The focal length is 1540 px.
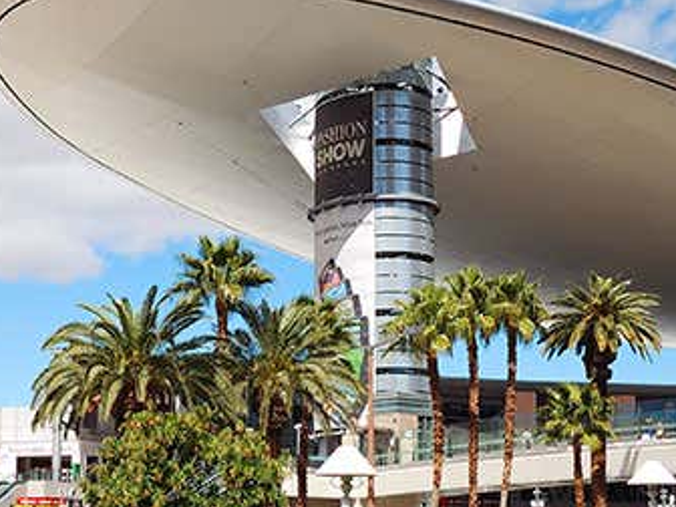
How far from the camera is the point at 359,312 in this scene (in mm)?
75624

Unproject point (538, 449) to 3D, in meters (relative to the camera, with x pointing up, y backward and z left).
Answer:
(-8.50, -66.68, -8.68)

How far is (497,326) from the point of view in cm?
5163

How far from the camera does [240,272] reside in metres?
54.7

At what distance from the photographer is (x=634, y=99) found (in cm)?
7246

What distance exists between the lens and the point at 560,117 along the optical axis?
7554 cm

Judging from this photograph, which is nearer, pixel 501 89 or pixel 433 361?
pixel 433 361

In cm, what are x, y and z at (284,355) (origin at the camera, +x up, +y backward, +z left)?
(-345, -5238, 181)

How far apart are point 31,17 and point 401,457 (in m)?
27.3

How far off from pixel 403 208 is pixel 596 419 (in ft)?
79.9

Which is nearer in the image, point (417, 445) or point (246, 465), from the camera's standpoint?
point (246, 465)

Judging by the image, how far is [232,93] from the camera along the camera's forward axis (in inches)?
3093

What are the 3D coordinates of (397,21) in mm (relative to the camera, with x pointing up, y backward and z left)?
(10418, -68779, -2660)

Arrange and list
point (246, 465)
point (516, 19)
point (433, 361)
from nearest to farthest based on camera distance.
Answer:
point (246, 465) → point (433, 361) → point (516, 19)

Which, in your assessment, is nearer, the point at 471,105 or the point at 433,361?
the point at 433,361

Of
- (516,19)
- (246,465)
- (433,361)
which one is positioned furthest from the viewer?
(516,19)

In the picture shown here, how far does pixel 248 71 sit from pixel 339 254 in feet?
33.2

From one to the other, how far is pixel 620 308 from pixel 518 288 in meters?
4.31

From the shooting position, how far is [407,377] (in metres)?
76.1

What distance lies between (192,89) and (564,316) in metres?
31.2

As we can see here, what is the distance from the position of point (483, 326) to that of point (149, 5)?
86.8 ft

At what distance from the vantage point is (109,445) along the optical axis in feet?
113

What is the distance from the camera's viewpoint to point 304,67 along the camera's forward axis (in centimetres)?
7465
